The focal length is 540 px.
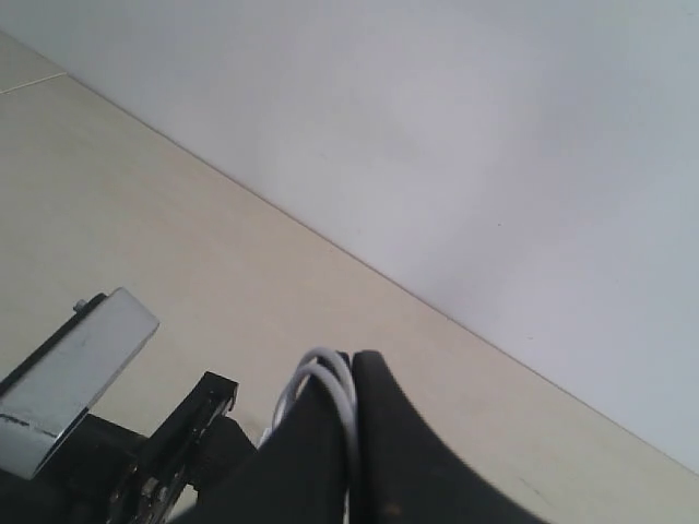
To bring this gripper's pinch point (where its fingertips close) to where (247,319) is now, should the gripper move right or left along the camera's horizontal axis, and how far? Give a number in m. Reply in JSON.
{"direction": "left", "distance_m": 0.119}

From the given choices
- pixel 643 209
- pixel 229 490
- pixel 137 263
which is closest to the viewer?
pixel 229 490

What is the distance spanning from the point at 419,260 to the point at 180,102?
0.430 meters

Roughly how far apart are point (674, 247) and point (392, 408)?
0.491m

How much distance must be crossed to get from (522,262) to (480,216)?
0.069 meters

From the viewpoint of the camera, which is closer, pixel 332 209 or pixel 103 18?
pixel 332 209

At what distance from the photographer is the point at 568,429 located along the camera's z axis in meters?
0.620

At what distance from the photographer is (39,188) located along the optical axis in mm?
735

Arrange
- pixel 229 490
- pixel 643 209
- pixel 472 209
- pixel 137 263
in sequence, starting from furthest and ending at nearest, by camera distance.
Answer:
pixel 137 263, pixel 472 209, pixel 643 209, pixel 229 490

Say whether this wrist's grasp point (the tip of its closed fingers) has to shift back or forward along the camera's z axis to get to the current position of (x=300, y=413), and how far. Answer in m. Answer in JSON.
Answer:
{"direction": "back", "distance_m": 0.031}

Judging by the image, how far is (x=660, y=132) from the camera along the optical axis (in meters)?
0.447

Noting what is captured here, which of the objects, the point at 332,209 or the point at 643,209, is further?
the point at 332,209

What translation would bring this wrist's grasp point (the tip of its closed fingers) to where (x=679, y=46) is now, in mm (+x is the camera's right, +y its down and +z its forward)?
(250, -178, 287)

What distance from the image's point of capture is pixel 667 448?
611mm

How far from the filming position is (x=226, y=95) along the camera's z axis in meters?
0.738

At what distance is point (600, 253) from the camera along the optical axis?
53.6 centimetres

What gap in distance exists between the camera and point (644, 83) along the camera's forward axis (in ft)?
1.423

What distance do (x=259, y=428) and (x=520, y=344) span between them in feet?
1.074

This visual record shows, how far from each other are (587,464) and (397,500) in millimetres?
622

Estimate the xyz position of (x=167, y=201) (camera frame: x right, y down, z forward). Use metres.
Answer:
(-0.254, -0.056, 0.764)

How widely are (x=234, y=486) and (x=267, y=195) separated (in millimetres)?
748

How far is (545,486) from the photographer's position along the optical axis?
564mm

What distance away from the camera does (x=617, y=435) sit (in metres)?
0.627

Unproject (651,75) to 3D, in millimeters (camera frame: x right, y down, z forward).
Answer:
(239, -130, 428)

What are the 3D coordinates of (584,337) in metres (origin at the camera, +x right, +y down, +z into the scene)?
(0.262, 0.107, 0.599)

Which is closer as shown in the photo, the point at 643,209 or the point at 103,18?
the point at 643,209

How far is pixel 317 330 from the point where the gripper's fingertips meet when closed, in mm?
537
